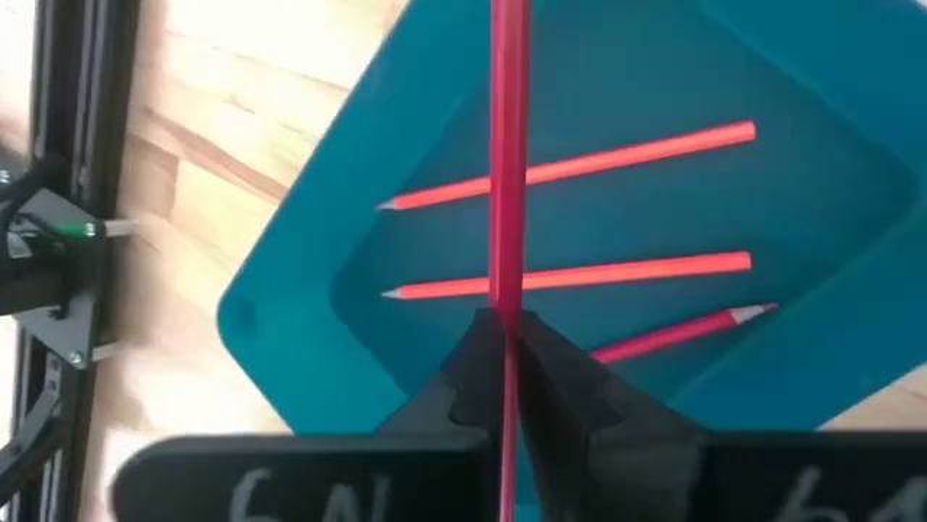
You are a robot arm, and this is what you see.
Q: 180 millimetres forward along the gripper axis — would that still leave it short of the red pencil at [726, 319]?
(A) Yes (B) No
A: B
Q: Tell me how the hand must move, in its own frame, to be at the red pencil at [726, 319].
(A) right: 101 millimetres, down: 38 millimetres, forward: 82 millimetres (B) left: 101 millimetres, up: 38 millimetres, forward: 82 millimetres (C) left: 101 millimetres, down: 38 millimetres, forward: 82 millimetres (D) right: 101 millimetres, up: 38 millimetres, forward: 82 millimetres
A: A
